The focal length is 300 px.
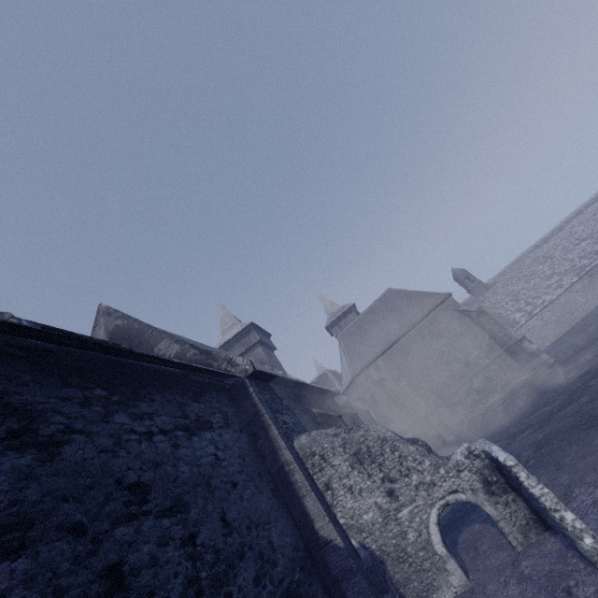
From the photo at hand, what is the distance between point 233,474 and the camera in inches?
257

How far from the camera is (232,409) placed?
28.2 feet

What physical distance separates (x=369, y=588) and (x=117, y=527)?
236 inches

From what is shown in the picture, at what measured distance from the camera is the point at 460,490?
701cm

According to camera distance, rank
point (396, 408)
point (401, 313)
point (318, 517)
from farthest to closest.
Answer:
point (401, 313) > point (396, 408) > point (318, 517)

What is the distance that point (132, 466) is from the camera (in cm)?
454

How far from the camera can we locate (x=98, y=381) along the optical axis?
5.15 m

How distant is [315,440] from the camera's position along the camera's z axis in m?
8.52

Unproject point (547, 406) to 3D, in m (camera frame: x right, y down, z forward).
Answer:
(11.03, 4.80, 13.30)

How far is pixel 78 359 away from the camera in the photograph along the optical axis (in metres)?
5.11

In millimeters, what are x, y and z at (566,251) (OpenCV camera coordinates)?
(30497, -5375, 34062)

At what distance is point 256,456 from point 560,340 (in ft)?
102

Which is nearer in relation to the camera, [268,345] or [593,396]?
[593,396]

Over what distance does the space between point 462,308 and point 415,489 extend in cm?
1795

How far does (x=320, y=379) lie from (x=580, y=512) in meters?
28.0

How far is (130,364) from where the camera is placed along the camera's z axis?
6.17 meters

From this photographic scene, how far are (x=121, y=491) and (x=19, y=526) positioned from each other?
4.14 ft

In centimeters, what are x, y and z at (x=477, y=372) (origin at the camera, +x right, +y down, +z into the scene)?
(1252, 513, 2092)

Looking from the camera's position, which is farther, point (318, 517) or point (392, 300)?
point (392, 300)

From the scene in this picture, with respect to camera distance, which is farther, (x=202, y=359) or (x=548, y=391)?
(x=548, y=391)

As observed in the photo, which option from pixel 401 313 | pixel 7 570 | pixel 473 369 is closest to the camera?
pixel 7 570

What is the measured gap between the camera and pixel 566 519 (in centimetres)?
496

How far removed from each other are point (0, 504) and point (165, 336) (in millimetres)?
7990
